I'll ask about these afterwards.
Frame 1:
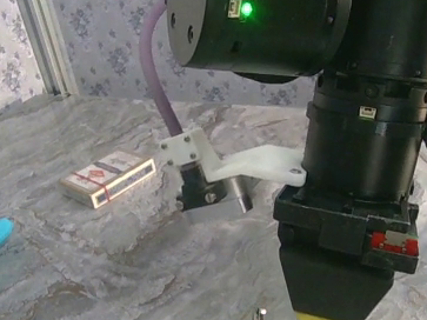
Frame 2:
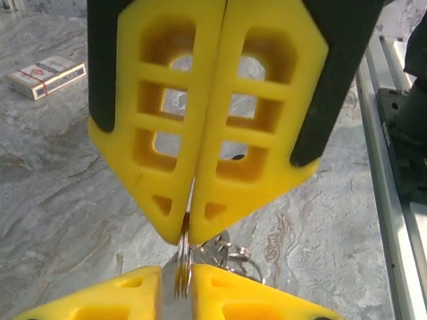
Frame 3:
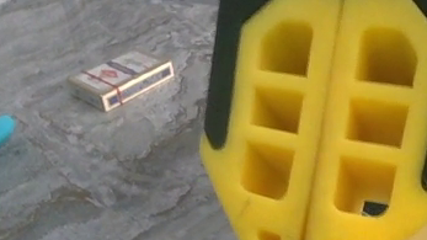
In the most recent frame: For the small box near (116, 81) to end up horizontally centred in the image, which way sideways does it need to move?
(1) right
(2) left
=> 1
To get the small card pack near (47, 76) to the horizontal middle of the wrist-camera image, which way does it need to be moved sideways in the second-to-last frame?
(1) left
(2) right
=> 2
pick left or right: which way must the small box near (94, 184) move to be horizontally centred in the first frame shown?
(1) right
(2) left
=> 1
